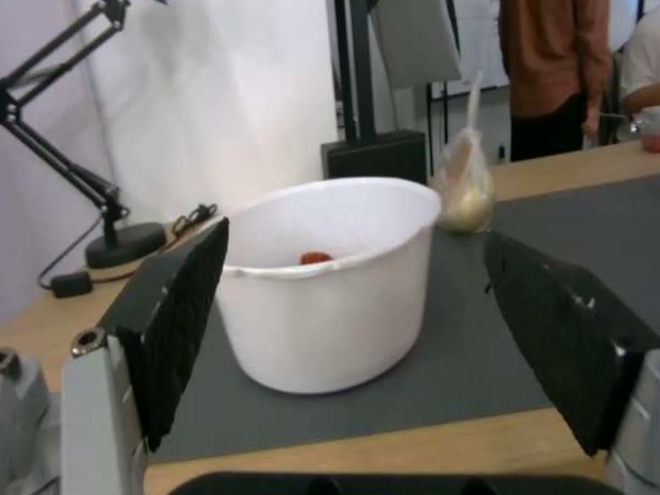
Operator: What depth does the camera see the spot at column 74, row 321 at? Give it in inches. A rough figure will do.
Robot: Around 18 in.
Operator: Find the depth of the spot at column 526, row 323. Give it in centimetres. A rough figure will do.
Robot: Roughly 10 cm.
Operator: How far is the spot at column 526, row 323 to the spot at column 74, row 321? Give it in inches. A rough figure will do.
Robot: roughly 22 in
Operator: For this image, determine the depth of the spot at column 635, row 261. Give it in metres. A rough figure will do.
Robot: Roughly 0.39 m.
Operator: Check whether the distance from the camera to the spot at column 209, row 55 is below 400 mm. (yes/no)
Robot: No.
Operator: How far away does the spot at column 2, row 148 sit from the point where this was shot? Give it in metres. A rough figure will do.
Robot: The camera is 0.72 m from the spot at column 2, row 148.
